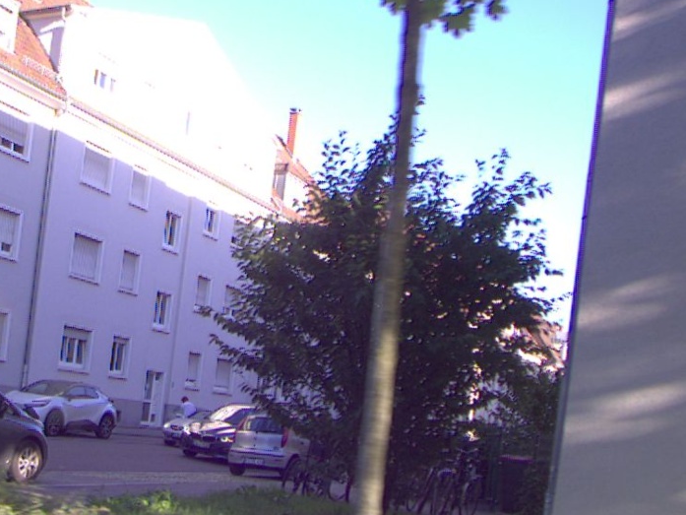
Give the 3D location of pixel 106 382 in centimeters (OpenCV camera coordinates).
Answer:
(-858, 429, 3433)

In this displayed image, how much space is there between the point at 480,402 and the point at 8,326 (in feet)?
68.4

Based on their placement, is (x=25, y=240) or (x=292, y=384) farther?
(x=25, y=240)

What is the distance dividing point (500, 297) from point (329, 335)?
217 cm

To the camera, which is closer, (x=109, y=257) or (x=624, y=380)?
(x=624, y=380)

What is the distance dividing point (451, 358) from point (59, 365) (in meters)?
23.4

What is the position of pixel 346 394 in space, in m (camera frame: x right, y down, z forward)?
(0.03, 1.48, 11.04)

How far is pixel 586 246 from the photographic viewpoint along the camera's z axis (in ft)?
32.5

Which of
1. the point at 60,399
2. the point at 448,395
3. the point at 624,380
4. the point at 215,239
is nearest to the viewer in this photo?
the point at 624,380

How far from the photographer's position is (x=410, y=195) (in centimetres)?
294

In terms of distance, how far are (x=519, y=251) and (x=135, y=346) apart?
25.4 m

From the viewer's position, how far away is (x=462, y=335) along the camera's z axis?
39.3ft

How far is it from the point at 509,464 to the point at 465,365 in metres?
7.54

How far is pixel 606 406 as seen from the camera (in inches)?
364

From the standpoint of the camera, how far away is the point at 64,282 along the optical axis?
32.0 meters

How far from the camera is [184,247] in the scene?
129 ft

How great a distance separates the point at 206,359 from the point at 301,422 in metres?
28.5

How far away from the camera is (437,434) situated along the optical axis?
494 inches

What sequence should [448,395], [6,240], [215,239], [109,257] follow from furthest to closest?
1. [215,239]
2. [109,257]
3. [6,240]
4. [448,395]

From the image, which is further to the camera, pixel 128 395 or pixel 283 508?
pixel 128 395

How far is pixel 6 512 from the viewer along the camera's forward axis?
428cm

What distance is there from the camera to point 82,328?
3305 cm

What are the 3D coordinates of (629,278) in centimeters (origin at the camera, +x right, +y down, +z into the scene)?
(254, 22, 941)
